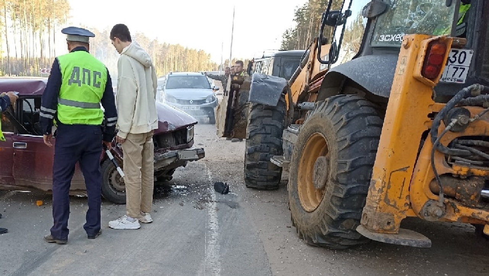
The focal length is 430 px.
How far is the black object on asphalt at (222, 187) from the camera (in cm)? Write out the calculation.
Edges: (213, 187), (229, 187)
True size: about 22.6 cm
Size in the image = 229 - 213 = 16 px
Distance = focal length * true size / size in the image = 430 * 22.6 / 16 = 607.4 cm
